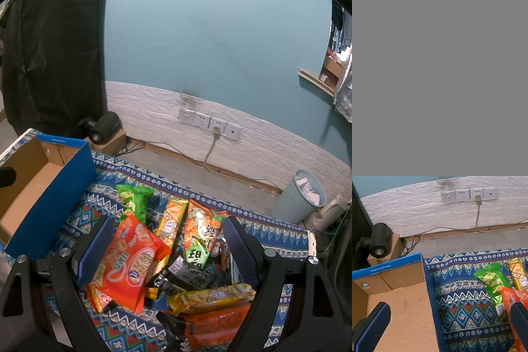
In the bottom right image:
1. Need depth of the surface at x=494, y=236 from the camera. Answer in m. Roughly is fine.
It's 0.99 m away.
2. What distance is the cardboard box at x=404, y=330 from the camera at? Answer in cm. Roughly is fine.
Around 35 cm.
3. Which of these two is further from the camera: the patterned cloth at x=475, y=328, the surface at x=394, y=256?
My answer is the surface at x=394, y=256.
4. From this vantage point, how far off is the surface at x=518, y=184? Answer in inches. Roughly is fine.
Estimated at 29 in.
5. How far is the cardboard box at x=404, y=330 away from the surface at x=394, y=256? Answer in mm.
640 mm or so.
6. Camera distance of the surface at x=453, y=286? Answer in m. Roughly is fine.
Somewhere near 0.38 m.
